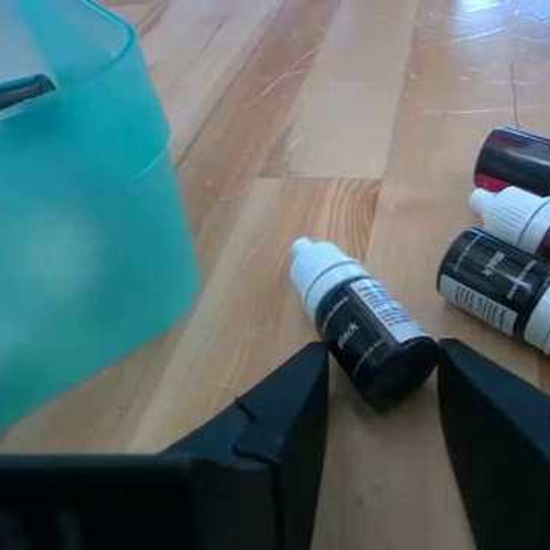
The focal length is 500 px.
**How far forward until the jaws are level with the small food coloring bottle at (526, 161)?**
4.1 cm

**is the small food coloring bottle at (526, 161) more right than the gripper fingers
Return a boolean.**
true

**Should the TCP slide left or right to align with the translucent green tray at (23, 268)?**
left

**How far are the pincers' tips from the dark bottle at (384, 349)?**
1.5 cm

